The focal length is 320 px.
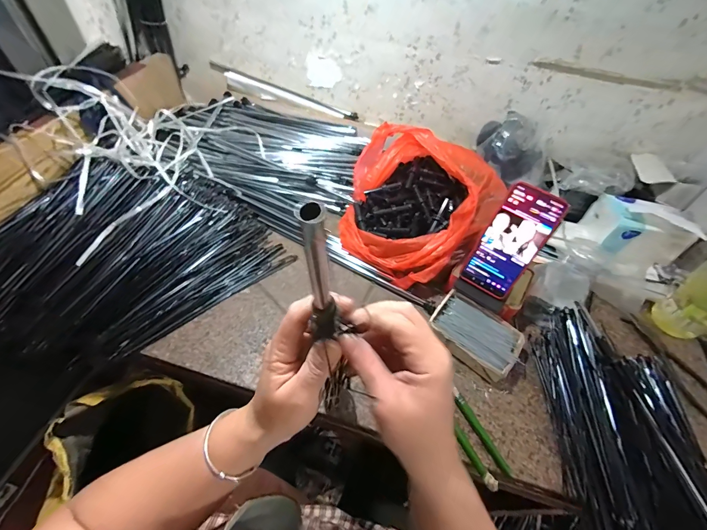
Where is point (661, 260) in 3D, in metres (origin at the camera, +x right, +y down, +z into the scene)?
(0.574, -0.009, 0.596)

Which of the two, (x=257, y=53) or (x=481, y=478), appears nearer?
(x=481, y=478)

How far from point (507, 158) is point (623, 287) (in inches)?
12.42

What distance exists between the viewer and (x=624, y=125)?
650 millimetres

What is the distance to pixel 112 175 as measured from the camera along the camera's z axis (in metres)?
0.541

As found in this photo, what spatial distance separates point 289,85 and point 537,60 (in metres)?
0.538

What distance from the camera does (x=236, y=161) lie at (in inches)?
27.06

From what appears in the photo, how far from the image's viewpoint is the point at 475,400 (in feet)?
1.508

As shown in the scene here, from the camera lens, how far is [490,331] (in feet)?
1.602

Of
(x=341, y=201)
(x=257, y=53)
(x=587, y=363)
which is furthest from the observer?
(x=257, y=53)

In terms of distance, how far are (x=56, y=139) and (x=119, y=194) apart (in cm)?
16.0

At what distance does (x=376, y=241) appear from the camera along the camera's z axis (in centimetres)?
55.0

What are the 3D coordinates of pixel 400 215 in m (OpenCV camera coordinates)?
(0.089, -0.093, 0.605)

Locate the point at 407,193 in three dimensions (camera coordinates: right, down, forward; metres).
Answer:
(0.102, -0.137, 0.609)

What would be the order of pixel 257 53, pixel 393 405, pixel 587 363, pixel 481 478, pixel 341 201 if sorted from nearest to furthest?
pixel 393 405
pixel 481 478
pixel 587 363
pixel 341 201
pixel 257 53

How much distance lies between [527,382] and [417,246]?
0.262m

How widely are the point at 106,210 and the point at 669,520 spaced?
865 millimetres

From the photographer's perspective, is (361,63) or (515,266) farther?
(361,63)

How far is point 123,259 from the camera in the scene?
1.611ft

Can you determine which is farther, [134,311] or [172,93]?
[172,93]

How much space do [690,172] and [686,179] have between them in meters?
0.041

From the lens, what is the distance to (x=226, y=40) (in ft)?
2.422

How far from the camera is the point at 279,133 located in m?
0.739
